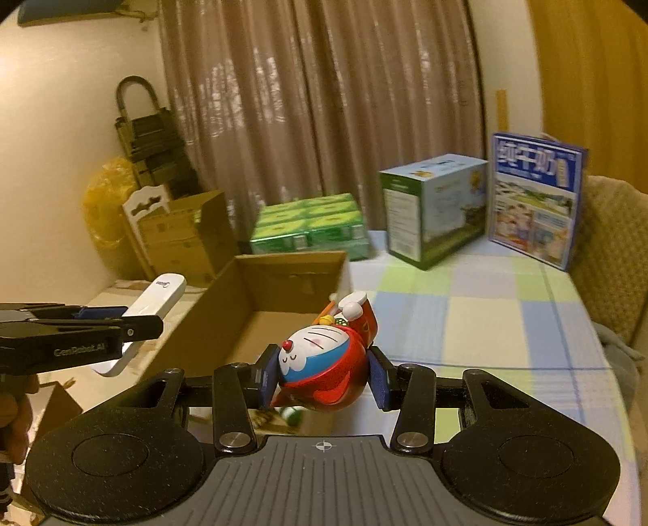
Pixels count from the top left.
**Question:** closer one? the spot at pixel (x=553, y=300) / the Doraemon figurine at (x=324, y=364)
Answer in a sentence.
**Answer:** Out of the spot at pixel (x=553, y=300) and the Doraemon figurine at (x=324, y=364), closest to the camera is the Doraemon figurine at (x=324, y=364).

**Question:** closer one? the counter at (x=486, y=316) / the spot at pixel (x=488, y=141)
Answer in a sentence.
**Answer:** Out of the counter at (x=486, y=316) and the spot at pixel (x=488, y=141), closest to the camera is the counter at (x=486, y=316).

**Question:** closer one? the spot at pixel (x=384, y=305) / the spot at pixel (x=150, y=234)
Answer in a sentence.
**Answer:** Out of the spot at pixel (x=384, y=305) and the spot at pixel (x=150, y=234), closest to the camera is the spot at pixel (x=384, y=305).

**Question:** closer one? the spot at pixel (x=476, y=62) / the spot at pixel (x=541, y=181)
Answer in a sentence.
**Answer:** Out of the spot at pixel (x=476, y=62) and the spot at pixel (x=541, y=181), closest to the camera is the spot at pixel (x=541, y=181).

**Question:** How far is the spot at pixel (x=138, y=264) from where the picture was taken (cm)? Answer in a sentence.
**Answer:** The distance between the lens and the spot at pixel (x=138, y=264) is 152.5 cm.

**Question:** I'd like to know the distance between the counter at (x=486, y=316) and the Doraemon figurine at (x=324, y=364). Use cm. Answer in a sentence.
**Answer:** The vector from the counter at (x=486, y=316) to the Doraemon figurine at (x=324, y=364) has a length of 47.1 cm.

**Question:** What is the Euclidean distance between the spot at pixel (x=541, y=181) and the spot at pixel (x=488, y=141) (cm)? Answer in a sentence.
**Answer:** The spot at pixel (x=541, y=181) and the spot at pixel (x=488, y=141) sit about 87.6 cm from each other.

